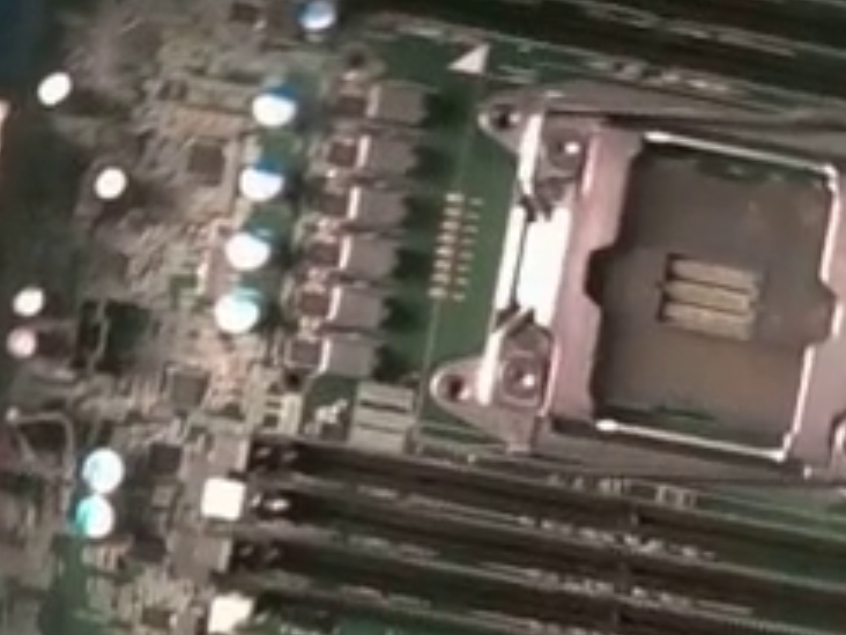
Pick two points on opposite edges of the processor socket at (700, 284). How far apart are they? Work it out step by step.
Actual size ≈ 7.4 cm
Endpoints: (672, 465), (729, 105)
Size in pixels = √((729 - 672)² + (465 - 105)²) = 364 px
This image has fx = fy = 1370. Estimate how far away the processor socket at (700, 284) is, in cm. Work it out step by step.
Distance from the camera = focal length · actual size / size in pixels = 1370 · 7.4 / 364 = 27.9 cm
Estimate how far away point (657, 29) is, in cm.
27.6
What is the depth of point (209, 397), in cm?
28.0
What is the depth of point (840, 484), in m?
0.278
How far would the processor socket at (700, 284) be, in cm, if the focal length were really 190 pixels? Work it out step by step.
Distance from the camera = focal length · actual size / size in pixels = 190 · 7.4 / 364 = 3.9 cm
